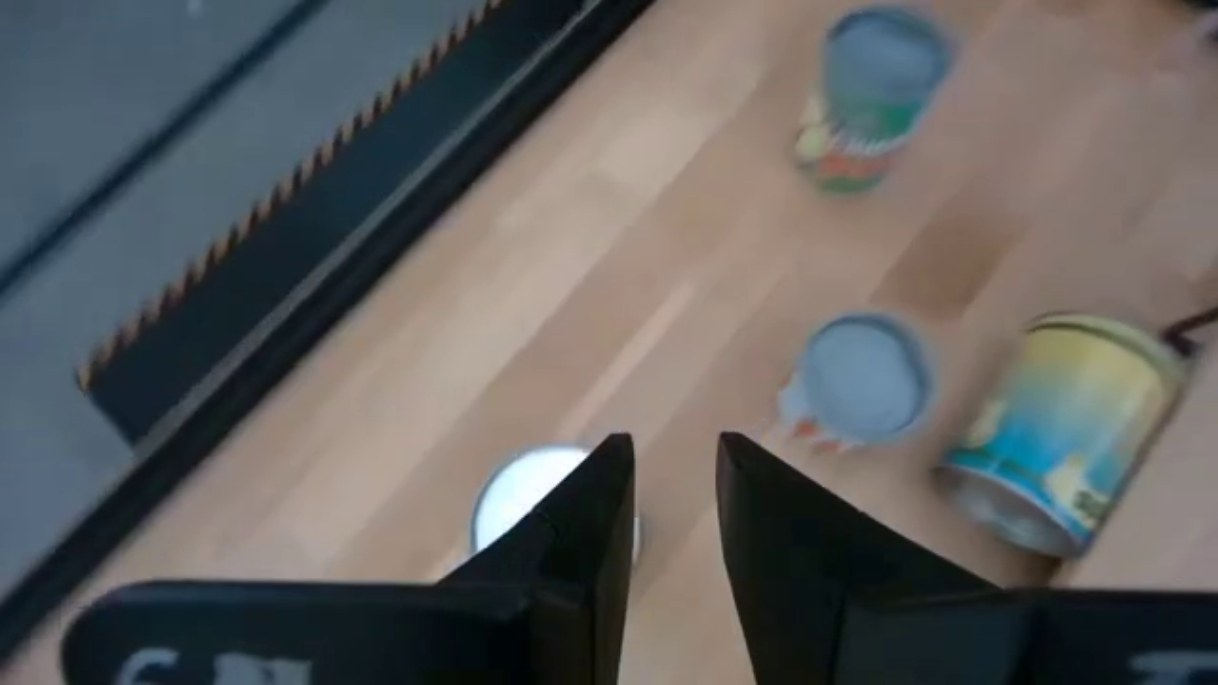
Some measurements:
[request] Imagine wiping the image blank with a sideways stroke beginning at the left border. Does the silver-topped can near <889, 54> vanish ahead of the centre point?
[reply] No.
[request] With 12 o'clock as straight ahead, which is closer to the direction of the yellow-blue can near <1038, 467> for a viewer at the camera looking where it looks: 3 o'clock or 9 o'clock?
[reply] 3 o'clock.
